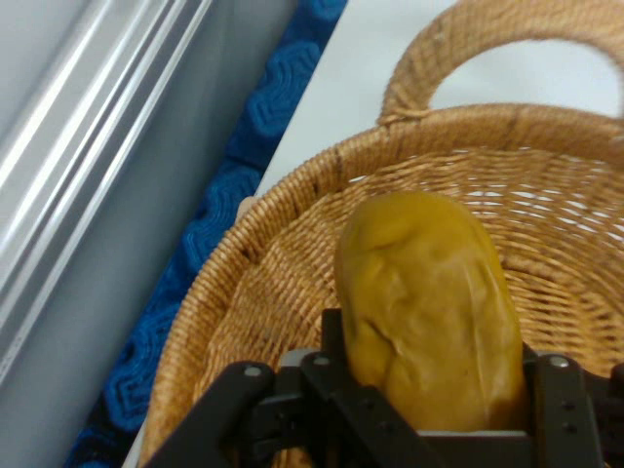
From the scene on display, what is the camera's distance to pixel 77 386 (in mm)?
553

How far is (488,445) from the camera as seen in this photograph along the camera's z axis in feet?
0.367

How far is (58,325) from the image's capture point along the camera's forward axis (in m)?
0.500

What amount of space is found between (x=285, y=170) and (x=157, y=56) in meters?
0.189

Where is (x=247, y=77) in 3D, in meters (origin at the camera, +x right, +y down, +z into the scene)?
(-0.071, -0.170, 0.644)

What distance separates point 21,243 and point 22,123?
0.087 meters

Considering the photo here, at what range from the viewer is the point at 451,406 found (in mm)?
130

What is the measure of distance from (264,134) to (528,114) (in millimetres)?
415

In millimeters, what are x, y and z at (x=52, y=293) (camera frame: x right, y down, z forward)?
(-194, 45, 444)

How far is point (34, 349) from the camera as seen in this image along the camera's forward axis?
1.584 feet

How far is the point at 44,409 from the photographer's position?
519 millimetres

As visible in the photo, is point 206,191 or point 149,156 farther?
point 206,191

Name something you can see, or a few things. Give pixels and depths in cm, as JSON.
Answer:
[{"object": "yellow-brown potato", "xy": [428, 312], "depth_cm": 13.5}]

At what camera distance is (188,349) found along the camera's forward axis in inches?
8.98

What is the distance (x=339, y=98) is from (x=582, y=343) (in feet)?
0.614

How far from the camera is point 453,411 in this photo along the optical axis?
13.0 cm

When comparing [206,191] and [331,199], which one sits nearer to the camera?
[331,199]

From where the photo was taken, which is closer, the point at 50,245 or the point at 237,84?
the point at 50,245
